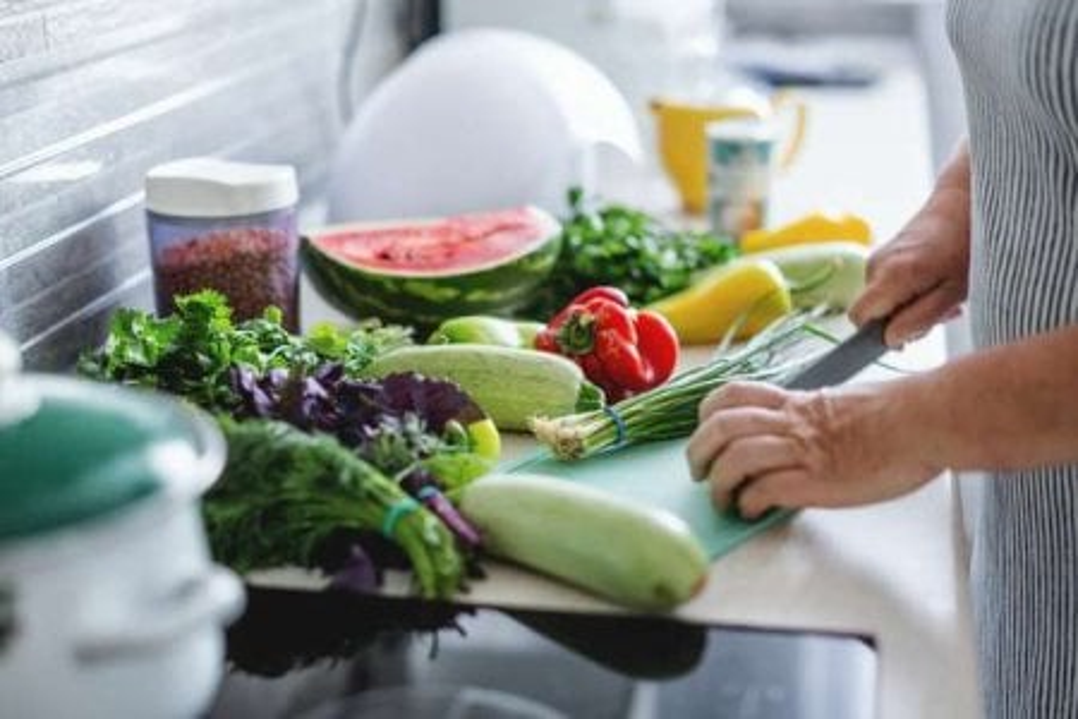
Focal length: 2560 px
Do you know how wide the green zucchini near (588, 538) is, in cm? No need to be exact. approx. 6cm
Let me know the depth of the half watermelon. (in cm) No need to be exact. approx. 216cm
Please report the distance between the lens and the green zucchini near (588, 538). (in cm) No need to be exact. approx. 166cm
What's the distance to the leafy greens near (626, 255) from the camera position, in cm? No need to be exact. approx. 223cm
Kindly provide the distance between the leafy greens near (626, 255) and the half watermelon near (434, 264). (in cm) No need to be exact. approx. 18cm
